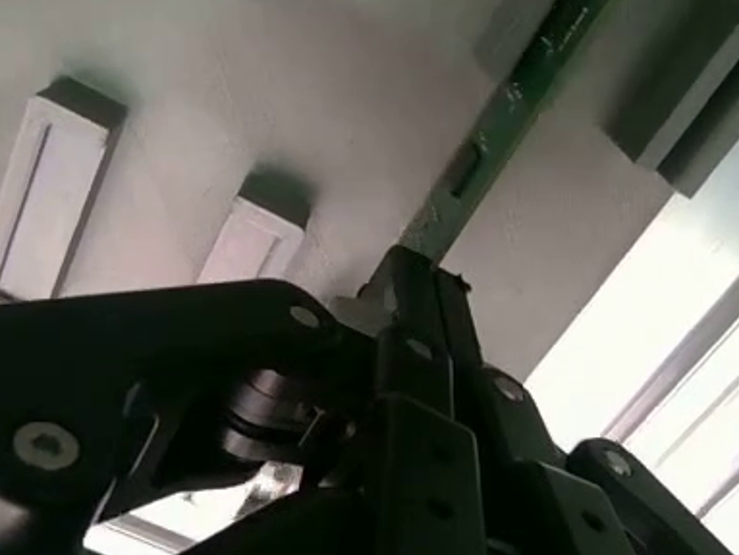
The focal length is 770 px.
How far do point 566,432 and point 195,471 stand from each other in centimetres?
14.4

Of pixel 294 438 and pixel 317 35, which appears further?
pixel 317 35

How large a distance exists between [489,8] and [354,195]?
0.166 ft

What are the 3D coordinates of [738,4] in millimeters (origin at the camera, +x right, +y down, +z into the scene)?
(70, -52, 149)

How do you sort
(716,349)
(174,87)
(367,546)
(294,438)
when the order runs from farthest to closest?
(716,349)
(174,87)
(294,438)
(367,546)

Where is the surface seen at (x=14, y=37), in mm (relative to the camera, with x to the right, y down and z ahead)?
(-77, -52, 169)

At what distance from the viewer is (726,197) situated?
18.9 cm

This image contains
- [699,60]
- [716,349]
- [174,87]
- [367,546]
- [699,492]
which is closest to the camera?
[367,546]

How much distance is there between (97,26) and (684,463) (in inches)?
7.76

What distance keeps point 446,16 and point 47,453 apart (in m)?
0.128

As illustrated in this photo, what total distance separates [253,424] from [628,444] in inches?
5.88

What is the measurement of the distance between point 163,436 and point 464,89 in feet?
0.354

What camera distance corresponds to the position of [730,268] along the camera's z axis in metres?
0.197

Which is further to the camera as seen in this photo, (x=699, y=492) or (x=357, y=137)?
(x=699, y=492)

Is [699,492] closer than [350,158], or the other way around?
[350,158]

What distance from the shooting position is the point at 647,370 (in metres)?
0.212

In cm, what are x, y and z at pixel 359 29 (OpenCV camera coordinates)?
(-0.2, -5.3, 16.8)

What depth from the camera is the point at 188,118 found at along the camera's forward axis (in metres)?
0.176

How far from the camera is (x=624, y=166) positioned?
18.1 cm

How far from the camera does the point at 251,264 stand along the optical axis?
0.594 feet

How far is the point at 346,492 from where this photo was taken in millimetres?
90

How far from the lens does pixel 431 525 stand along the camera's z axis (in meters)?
0.080

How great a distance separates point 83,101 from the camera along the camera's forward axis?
169 millimetres
